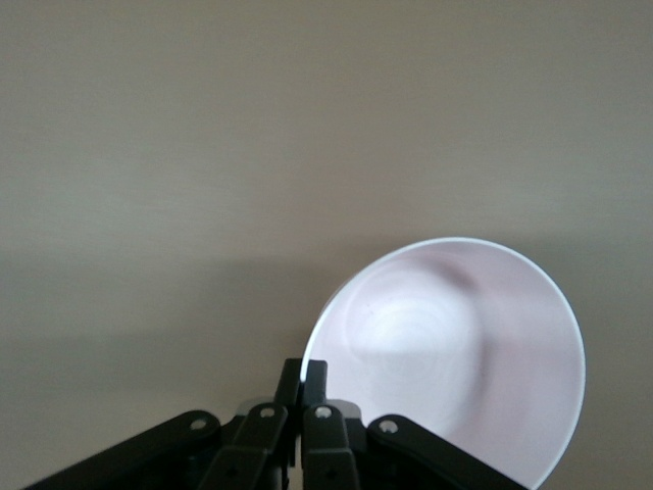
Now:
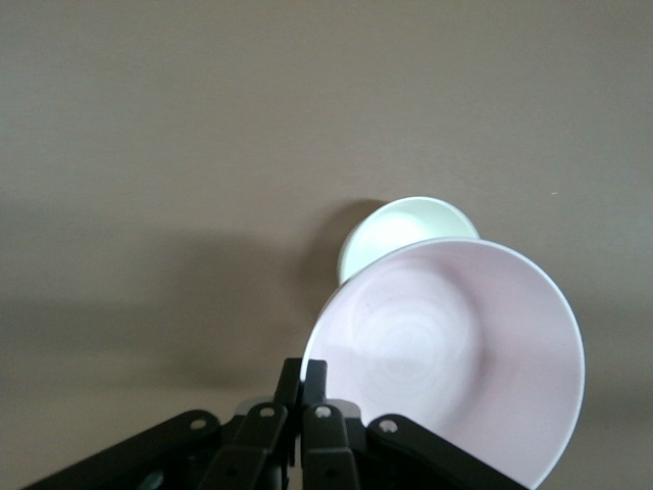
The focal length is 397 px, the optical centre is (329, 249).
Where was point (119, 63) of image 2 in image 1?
[536, 210]
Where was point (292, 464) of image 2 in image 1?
on the gripper
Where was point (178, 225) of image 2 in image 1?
[594, 342]
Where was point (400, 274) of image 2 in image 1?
moved
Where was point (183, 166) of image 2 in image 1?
[593, 288]
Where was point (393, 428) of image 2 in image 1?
on the gripper
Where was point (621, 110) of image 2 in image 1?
out of view
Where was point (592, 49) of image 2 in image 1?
out of view
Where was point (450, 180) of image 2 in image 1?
out of view
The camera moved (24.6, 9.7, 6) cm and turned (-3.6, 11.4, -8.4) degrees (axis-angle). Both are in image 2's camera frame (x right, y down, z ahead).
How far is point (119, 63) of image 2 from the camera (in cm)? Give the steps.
In image 1: (536, 210)
Lens distortion: small
Without the rotation = (536, 210) rotated by (3.6, -11.4, 8.4) degrees = (450, 212)
Parallax in x = 450 − 119 = 331 px
Pixels from centre = 450 − 329 = 121 px
Depth = (focal length × move right − pixels from centre × move ahead) / parallax = (397 × 24.6 − 121 × 6) / 331 = (9766.2 − 726) / 331 = 9040.2 / 331 = 27.3 cm
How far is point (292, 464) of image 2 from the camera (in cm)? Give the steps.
In image 1: it moves with the camera, so can't triangulate
Estimated depth ≈ 13.3 cm
